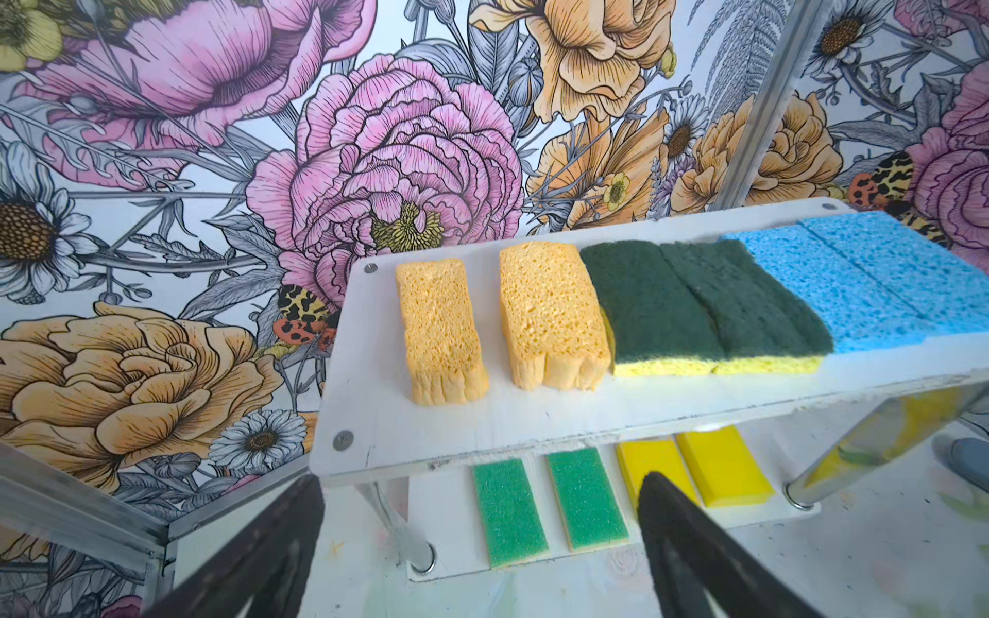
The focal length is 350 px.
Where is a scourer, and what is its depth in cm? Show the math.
Location: (510, 516)
Edges: (481, 517), (534, 505)
Apparent size = sqrt((534 - 481)^2 + (517 - 505)^2) = 54 px
Real size ≈ 6.5 cm
Depth = focal length * real size / apparent size = 350 * 6.5 / 54 = 42.1 cm
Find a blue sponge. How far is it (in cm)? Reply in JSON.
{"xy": [870, 320], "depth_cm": 23.2}
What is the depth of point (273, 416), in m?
0.524
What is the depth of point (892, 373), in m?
0.219
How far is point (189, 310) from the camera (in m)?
0.387
